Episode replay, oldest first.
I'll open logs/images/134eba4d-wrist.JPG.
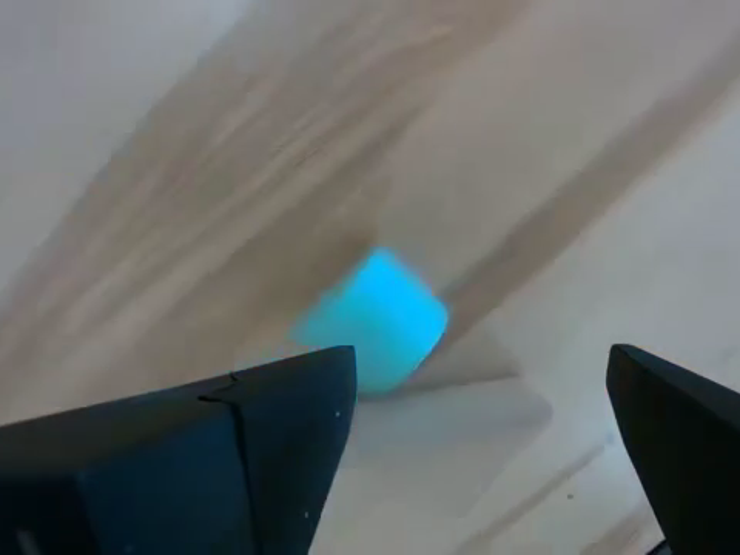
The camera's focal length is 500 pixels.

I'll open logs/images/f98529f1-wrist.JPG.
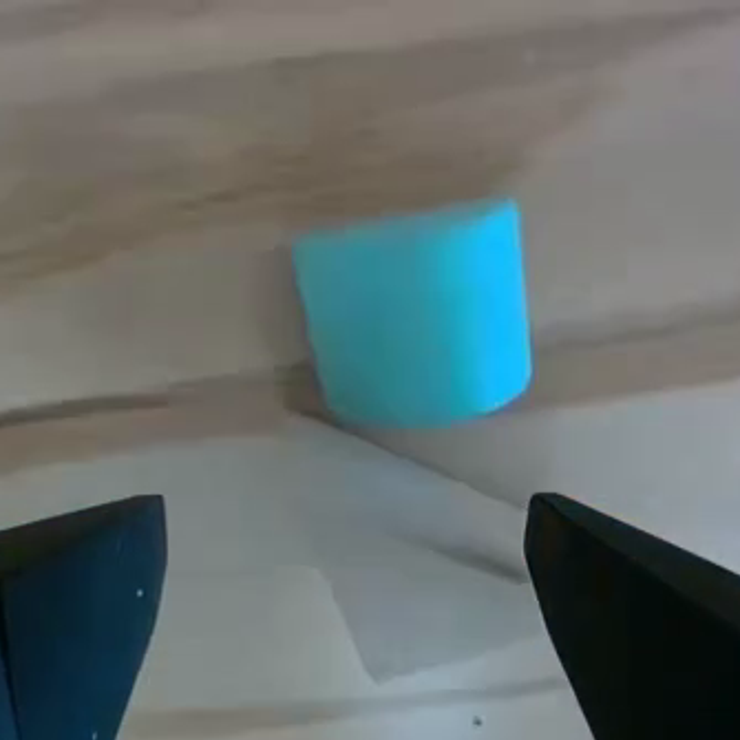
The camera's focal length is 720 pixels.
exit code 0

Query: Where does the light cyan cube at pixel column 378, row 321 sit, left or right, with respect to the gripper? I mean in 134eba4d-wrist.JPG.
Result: Left.
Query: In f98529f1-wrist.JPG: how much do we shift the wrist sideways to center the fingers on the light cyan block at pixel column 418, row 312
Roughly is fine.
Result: 1 cm right.
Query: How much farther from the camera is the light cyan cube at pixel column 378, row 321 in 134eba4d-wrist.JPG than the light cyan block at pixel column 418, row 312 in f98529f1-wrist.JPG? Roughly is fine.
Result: 3 cm.
